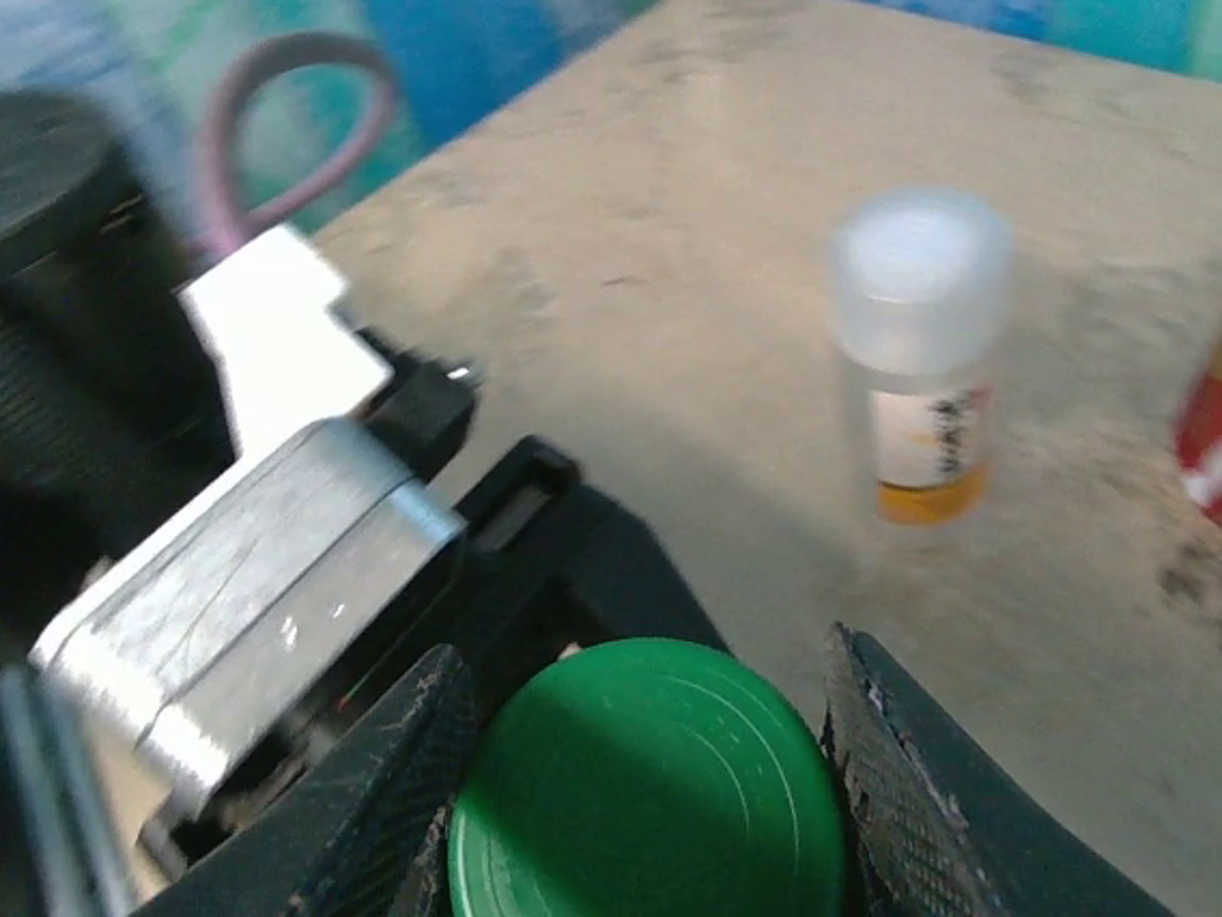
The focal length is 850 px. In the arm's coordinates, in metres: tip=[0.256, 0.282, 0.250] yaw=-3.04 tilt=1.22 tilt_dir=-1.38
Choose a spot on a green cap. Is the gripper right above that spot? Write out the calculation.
Green cap: at (648, 810)
Where the gripper would land: (650, 683)
Gap right in the picture: about 0.001 m
Gap up in the picture: about -0.015 m
Picture right, in the arm's axes = (cos(yaw), sin(yaw)) = (cos(-3.04), sin(-3.04)) = (-0.995, -0.101)
Picture up, in the arm's axes = (-sin(yaw), cos(yaw)) = (0.101, -0.995)
Move = gap right * picture right + gap up * picture up = 0.001 * (-0.995, -0.101) + (-0.015) * (0.101, -0.995) = (-0.003, 0.015) m
Goal = tip + move = (0.256, 0.282) + (-0.003, 0.015) = (0.253, 0.297) m
Length of the move = sqrt((-0.003)^2 + 0.015^2) = 0.015 m
Lined up (within 0.02 m)? 0.015 < 0.02, so yes
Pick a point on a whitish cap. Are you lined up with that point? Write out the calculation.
Whitish cap: at (921, 274)
Where the gripper would land: (650, 683)
Gap right in the picture: about 0.064 m
Gap up in the picture: about 0.162 m
Picture right, in the arm's axes = (cos(yaw), sin(yaw)) = (cos(-3.04), sin(-3.04)) = (-0.995, -0.101)
Picture up, in the arm's axes = (-sin(yaw), cos(yaw)) = (0.101, -0.995)
Move = gap right * picture right + gap up * picture up = 0.064 * (-0.995, -0.101) + 0.162 * (0.101, -0.995) = (-0.047, -0.168) m
Goal = tip + move = (0.256, 0.282) + (-0.047, -0.168) = (0.209, 0.114) m
Length of the move = sqrt((-0.047)^2 + (-0.168)^2) = 0.174 m
Lined up (within 0.02 m)? 0.174 >= 0.02, so no
